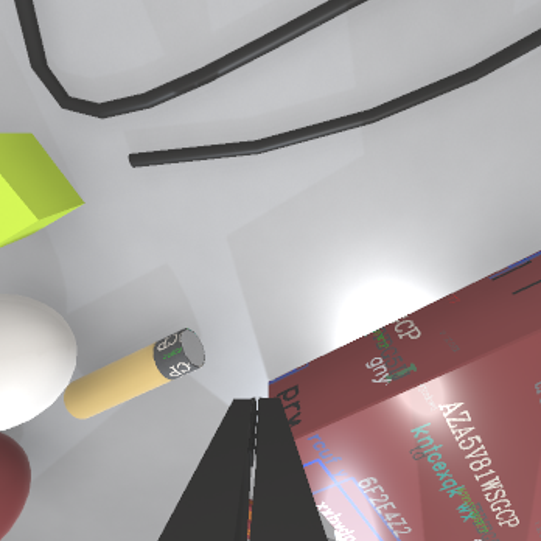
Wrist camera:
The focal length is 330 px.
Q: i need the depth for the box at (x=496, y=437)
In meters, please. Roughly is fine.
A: 0.14 m
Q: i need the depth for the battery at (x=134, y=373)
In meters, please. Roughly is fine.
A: 0.16 m
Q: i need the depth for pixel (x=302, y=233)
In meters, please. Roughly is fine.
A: 0.16 m
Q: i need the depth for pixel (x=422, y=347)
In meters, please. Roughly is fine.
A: 0.15 m
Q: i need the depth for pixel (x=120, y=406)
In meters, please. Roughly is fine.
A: 0.20 m
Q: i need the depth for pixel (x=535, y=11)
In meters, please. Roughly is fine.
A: 0.12 m
